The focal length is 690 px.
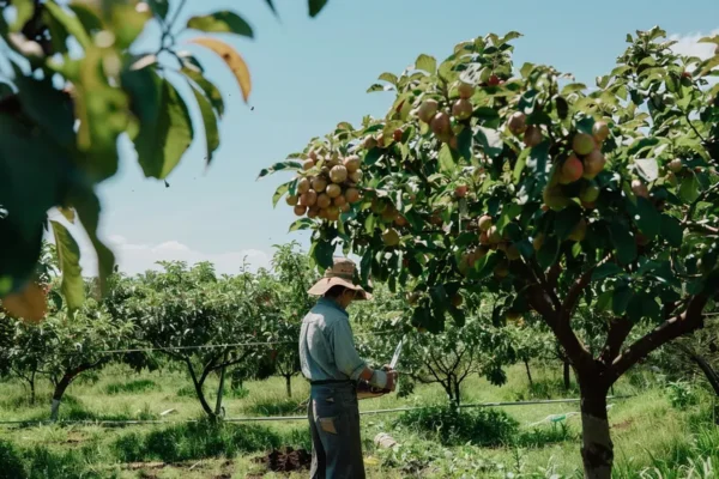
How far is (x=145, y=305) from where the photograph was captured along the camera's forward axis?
9312 mm

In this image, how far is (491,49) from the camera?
2.34 metres

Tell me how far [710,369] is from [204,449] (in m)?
5.10

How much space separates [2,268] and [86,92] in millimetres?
116

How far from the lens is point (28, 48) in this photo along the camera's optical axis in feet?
1.40

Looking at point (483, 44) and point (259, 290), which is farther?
point (259, 290)

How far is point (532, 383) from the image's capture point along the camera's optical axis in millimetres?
12430

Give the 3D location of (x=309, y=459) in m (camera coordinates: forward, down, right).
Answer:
(6.23, 1.97, -0.45)

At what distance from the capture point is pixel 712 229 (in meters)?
2.06

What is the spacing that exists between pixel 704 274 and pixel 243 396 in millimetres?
11203

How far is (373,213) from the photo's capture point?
2404 millimetres

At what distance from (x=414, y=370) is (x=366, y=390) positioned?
5841 mm

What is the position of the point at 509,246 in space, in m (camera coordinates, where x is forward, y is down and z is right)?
(2.26, 0.02, 0.49)

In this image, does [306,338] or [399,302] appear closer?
[306,338]

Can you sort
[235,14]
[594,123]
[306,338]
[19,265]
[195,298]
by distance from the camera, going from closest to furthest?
[19,265] → [235,14] → [594,123] → [306,338] → [195,298]

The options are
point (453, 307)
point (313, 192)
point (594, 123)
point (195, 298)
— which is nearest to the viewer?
point (594, 123)

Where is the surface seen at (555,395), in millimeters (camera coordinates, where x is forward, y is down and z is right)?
(11695, 2638, 3305)

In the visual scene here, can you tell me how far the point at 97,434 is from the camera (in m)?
8.02

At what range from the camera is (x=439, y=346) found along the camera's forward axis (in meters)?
9.20

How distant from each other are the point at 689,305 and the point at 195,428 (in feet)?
22.6

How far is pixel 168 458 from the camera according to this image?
6902mm

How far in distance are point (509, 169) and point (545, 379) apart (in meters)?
11.5

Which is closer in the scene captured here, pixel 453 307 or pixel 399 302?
pixel 453 307
